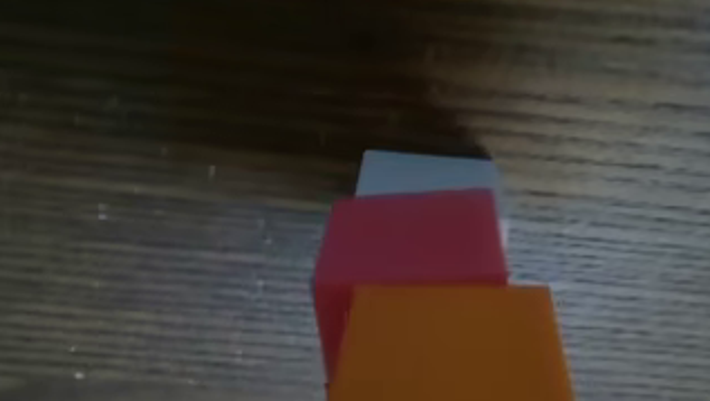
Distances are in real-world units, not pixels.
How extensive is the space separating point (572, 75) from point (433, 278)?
55mm

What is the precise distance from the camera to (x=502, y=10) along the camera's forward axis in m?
0.129

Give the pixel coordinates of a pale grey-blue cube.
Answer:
(426,175)

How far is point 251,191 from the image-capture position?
14.8 cm

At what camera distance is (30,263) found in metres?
0.159

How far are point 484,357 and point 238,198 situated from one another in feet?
0.251

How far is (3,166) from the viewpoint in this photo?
15.0 cm

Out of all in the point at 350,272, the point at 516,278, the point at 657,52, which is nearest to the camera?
the point at 350,272

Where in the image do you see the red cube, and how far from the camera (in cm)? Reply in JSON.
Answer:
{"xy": [408, 247], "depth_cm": 11.0}

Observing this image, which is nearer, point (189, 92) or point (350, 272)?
point (350, 272)

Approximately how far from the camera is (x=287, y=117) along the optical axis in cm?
14.1

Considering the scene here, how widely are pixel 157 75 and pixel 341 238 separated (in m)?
0.051

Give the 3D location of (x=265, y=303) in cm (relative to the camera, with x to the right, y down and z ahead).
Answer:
(-1.9, 2.2, 15.9)

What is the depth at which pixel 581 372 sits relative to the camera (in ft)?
0.525

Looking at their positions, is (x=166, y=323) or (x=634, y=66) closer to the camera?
(x=634, y=66)

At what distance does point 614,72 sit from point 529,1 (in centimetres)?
2.1

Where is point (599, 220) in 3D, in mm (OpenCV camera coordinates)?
(50, 4, 145)

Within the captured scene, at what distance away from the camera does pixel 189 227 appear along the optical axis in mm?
152

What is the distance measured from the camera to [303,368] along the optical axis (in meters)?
0.165
